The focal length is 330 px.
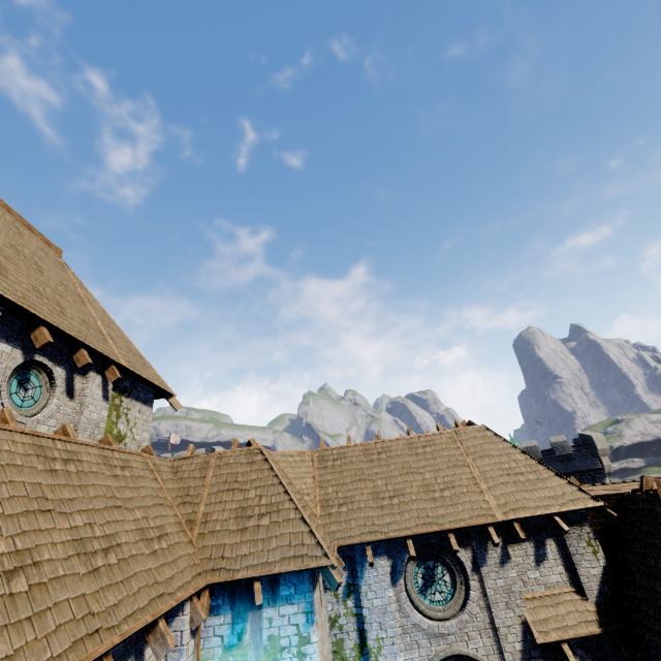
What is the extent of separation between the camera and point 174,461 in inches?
427

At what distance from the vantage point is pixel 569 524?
35.4ft

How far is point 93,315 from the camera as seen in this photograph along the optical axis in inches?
454

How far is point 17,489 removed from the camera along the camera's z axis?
496cm

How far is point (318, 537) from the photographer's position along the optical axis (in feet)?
27.2

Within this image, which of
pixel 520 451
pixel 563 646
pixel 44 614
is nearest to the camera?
pixel 44 614

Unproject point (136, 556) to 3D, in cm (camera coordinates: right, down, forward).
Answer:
(-370, 431, 632)

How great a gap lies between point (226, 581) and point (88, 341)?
7.37 meters

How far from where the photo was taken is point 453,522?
1073cm

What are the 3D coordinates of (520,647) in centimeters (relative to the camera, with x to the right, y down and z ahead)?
(546, 911, 952)

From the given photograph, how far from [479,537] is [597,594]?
3.53m

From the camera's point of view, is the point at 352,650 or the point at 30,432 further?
the point at 352,650

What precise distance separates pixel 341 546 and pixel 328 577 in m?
3.00

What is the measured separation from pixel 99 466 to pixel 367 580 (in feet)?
27.7

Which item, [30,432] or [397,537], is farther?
[397,537]

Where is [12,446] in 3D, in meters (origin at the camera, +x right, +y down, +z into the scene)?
(-5.24, 1.92, 5.45)

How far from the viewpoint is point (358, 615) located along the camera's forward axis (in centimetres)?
1011

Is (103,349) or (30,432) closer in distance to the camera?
(30,432)

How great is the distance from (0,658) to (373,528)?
9.34 meters

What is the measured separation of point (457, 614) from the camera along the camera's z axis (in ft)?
33.1

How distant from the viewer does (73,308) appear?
10273 millimetres

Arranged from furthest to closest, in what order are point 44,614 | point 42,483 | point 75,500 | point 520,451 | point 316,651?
point 520,451 → point 316,651 → point 75,500 → point 42,483 → point 44,614

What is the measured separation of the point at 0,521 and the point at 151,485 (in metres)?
4.46
